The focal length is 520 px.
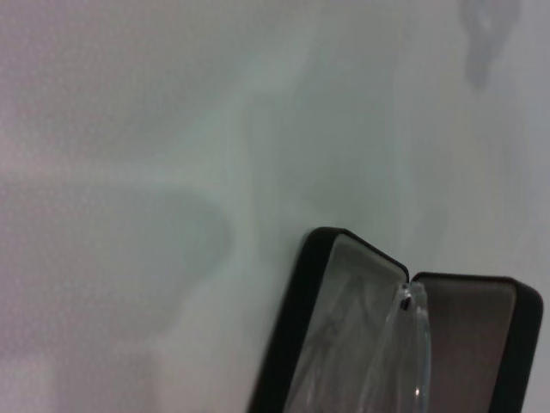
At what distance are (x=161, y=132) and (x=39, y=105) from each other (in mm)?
36

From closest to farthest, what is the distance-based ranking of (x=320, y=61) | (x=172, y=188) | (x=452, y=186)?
(x=172, y=188) → (x=320, y=61) → (x=452, y=186)

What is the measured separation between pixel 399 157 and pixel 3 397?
0.192 metres

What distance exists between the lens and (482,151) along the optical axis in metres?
0.325

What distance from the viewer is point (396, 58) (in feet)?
0.798

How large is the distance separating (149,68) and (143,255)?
2.20 inches

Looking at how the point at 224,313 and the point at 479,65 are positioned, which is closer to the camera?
the point at 224,313

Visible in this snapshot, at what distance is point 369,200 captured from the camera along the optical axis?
243mm

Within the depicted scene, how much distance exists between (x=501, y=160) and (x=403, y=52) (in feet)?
0.465

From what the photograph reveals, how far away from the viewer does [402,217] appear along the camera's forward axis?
0.873 feet

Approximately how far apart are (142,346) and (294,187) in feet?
0.268

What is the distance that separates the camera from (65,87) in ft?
0.446

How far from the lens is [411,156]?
264 millimetres

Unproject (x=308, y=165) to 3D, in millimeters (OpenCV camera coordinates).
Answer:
(11, -17, 209)

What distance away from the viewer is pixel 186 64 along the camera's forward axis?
16.1 centimetres

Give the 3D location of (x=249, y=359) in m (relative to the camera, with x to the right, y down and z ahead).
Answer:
(-0.012, 0.058, 0.199)

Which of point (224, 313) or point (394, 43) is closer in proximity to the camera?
point (224, 313)

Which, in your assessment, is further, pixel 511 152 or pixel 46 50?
pixel 511 152

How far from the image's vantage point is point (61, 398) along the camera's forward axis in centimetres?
14.6

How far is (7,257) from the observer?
0.131 meters

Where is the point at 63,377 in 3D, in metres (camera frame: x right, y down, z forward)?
(-0.060, 0.047, 0.146)

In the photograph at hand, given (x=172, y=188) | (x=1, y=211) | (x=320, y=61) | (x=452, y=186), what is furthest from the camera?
(x=452, y=186)
